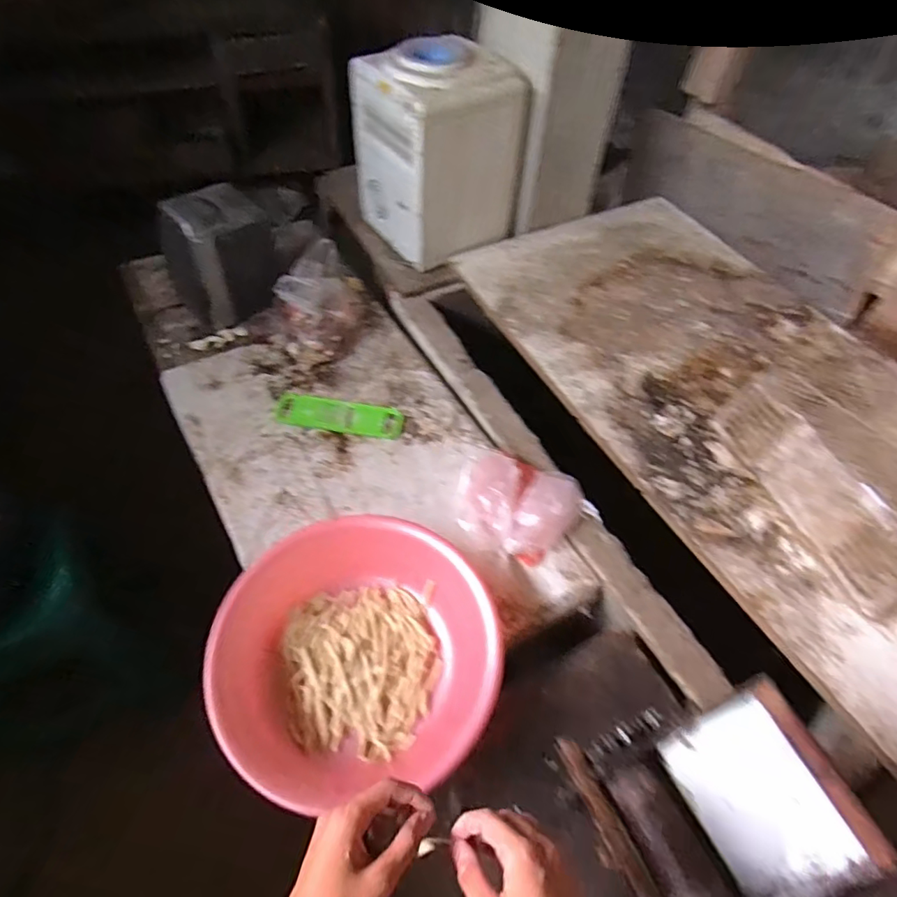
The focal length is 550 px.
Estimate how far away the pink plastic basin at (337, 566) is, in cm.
87.0
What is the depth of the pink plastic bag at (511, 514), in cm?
106.6
